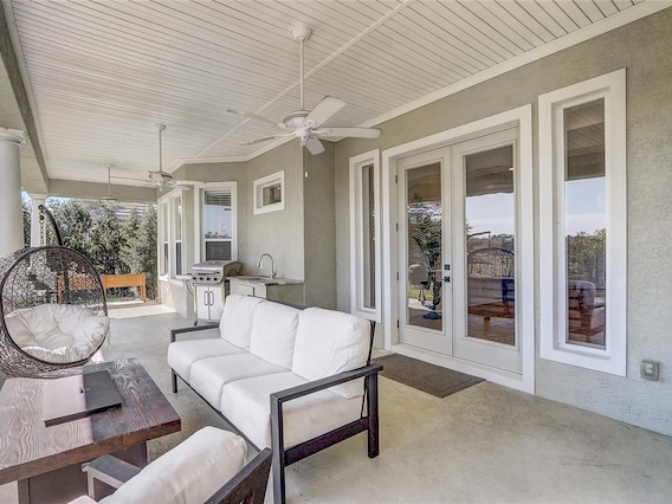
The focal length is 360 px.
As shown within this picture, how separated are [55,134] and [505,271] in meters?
6.27

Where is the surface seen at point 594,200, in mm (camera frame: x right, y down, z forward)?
(2100, -419, 3057)

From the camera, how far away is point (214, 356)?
2.90m

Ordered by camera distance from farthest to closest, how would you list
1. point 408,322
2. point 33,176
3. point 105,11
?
1. point 33,176
2. point 408,322
3. point 105,11

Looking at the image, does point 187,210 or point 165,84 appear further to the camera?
point 187,210

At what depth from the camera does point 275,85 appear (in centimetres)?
376

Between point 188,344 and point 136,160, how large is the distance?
4976mm

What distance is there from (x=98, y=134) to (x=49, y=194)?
3.92 meters

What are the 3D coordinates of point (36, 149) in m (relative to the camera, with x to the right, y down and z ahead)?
(-3.98, -1.35, 4.61)

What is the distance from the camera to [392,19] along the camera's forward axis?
9.05 ft

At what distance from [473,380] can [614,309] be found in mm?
1410

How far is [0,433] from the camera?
1716 mm

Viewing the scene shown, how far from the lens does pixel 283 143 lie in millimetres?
5631

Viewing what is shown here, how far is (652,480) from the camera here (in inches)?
84.2

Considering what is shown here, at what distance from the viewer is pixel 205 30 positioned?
9.08 feet

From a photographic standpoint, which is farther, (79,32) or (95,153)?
(95,153)

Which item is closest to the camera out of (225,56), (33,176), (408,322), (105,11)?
(105,11)

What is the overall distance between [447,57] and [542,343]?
269cm

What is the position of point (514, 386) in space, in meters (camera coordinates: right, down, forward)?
(1.67, 1.26, 3.49)

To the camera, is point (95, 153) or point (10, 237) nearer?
point (10, 237)

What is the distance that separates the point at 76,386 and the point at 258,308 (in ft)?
4.55

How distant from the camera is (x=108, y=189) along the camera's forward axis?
8406 mm

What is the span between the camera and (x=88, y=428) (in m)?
1.79
